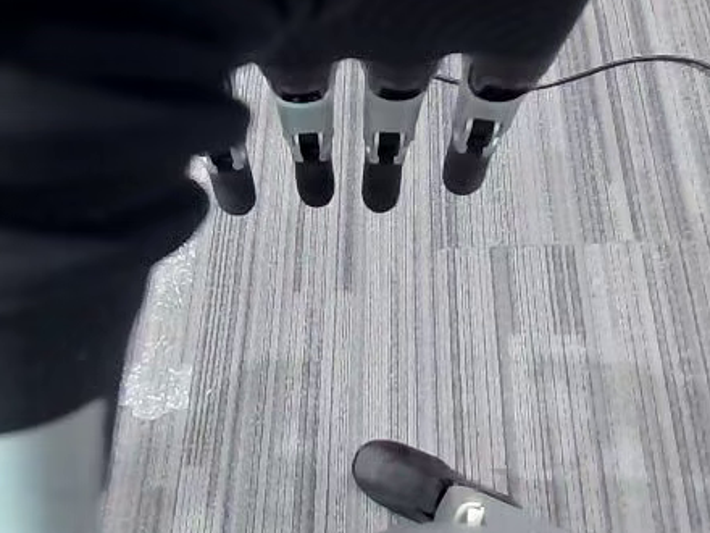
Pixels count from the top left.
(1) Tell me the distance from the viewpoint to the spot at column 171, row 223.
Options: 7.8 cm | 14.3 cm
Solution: 7.8 cm
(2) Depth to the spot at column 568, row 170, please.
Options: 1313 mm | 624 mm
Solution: 624 mm
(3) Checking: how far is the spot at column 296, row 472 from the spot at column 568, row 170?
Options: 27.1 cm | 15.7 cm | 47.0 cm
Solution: 47.0 cm
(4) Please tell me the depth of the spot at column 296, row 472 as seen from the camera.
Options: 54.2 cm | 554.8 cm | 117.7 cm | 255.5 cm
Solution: 54.2 cm
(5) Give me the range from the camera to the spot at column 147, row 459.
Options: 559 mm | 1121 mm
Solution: 559 mm
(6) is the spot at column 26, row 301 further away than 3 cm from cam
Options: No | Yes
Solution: Yes
